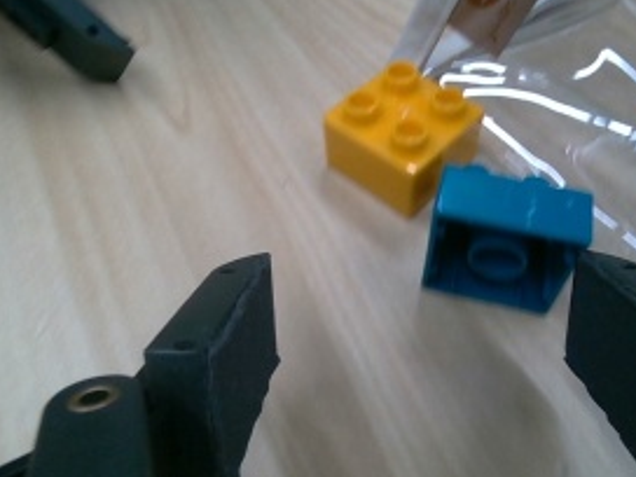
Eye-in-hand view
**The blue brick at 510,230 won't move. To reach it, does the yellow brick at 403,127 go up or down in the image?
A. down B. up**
A.

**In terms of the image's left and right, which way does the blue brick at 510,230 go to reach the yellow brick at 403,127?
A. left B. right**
A.

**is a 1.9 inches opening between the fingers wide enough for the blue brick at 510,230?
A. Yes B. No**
A.

